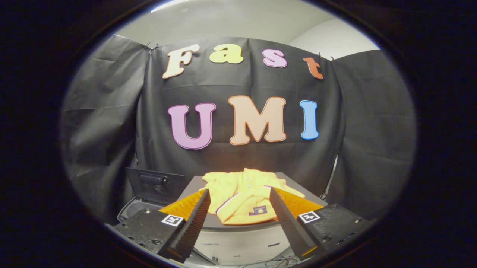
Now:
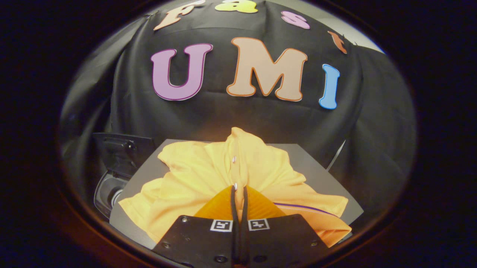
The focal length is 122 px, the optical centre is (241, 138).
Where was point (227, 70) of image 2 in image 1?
[228, 124]
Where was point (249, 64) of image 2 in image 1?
[243, 119]
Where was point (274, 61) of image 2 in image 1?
[260, 113]
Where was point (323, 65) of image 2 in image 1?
[300, 102]
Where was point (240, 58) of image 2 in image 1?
[236, 115]
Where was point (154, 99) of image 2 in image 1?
[175, 146]
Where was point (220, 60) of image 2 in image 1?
[222, 116]
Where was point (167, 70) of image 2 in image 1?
[184, 124]
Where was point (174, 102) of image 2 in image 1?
[192, 150]
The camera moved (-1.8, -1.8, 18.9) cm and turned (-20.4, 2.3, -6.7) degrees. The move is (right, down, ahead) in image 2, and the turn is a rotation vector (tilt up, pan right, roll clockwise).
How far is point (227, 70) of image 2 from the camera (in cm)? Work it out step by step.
Match in image 1: (228, 124)
Lens distortion: too large to triangulate
Depth ≈ 38.7 cm
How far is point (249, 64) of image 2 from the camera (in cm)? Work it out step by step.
Match in image 1: (243, 119)
Lens distortion: too large to triangulate
Depth ≈ 37.0 cm
